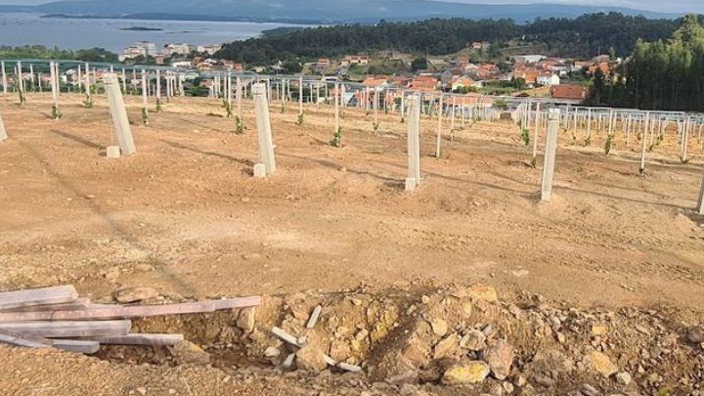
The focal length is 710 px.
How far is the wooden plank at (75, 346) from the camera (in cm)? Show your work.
Edge pixels: (50, 344), (100, 347)
Actual size ≈ 33.3 cm
Size in the image = √((100 − 50)² + (347 − 344)²) = 50 px
Depth = focal length × actual size / size in the image = 710 × 33.3 / 50 = 472.9 cm
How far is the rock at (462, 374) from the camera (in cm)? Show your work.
Edge pixels: (442, 373), (489, 373)
Actual size ≈ 33.1 cm
Size in the image = 489 − 442 = 47 px
Depth = focal length × actual size / size in the image = 710 × 33.1 / 47 = 500.0 cm
